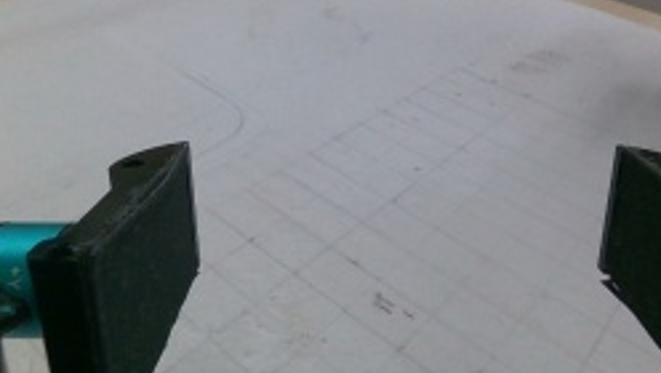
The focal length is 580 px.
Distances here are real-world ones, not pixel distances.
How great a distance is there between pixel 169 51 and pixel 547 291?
0.824ft

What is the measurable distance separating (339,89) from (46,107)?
5.98 inches

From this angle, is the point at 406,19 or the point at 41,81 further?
the point at 406,19

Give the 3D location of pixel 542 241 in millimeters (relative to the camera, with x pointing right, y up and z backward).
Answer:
(88, -23, -240)

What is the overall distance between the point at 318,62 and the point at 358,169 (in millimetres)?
110

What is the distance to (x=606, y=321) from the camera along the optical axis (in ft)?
0.68

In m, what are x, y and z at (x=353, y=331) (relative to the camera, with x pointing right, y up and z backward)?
(0.008, -0.048, -0.197)

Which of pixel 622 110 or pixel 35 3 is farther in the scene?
pixel 35 3

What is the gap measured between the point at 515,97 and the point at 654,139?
78mm

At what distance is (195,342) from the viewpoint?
189 millimetres

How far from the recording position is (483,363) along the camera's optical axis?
191mm

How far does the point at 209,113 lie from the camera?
11.68 inches

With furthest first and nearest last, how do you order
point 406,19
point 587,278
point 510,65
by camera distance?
point 406,19, point 510,65, point 587,278

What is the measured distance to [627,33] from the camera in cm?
43.2

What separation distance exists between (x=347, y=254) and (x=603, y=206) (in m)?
0.12

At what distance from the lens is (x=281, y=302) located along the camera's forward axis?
204 millimetres

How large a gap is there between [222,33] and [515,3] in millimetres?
248

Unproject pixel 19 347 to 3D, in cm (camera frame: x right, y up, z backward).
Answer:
(-9.6, -4.9, -18.3)

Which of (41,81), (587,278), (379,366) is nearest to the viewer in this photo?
(379,366)

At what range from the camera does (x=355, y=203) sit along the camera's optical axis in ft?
0.82

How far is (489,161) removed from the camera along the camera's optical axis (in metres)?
0.28

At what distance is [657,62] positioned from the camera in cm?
39.5

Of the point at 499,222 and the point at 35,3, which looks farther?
the point at 35,3
